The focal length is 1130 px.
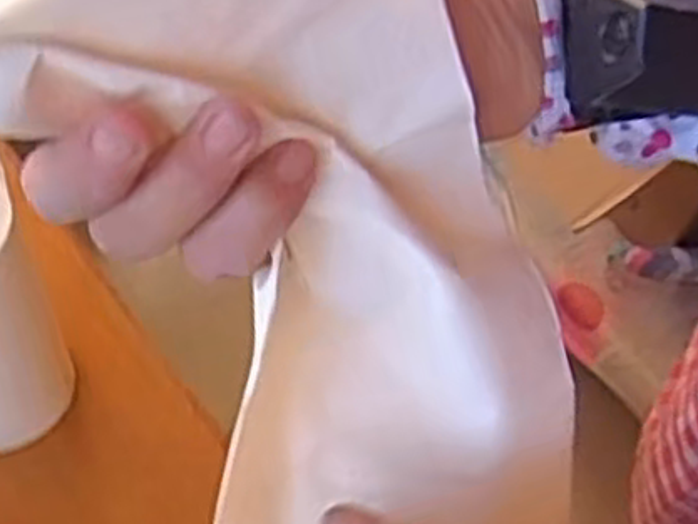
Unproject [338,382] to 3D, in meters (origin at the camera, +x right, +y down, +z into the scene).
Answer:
(-0.003, 0.035, 0.331)

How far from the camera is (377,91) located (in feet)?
0.981

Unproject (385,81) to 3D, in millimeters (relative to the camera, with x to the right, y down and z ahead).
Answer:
(10, -48, 298)

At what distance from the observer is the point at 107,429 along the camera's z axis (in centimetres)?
47.3

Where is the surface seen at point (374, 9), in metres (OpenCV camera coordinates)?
(0.006, -0.064, 0.289)

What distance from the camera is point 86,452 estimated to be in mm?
466

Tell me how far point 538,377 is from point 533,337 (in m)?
0.012

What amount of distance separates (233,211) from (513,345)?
91 mm

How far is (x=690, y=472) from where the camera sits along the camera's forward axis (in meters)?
0.624

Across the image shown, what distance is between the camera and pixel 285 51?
0.287 metres

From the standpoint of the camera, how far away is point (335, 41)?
0.290 meters

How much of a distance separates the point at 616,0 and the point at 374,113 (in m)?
0.069

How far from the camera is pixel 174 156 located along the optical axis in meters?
0.271

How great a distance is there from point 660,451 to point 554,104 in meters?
0.389

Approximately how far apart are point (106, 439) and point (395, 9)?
25.3 cm

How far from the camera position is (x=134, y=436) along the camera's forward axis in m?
0.472

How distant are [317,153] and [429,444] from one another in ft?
0.312

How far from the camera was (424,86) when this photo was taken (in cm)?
30.1
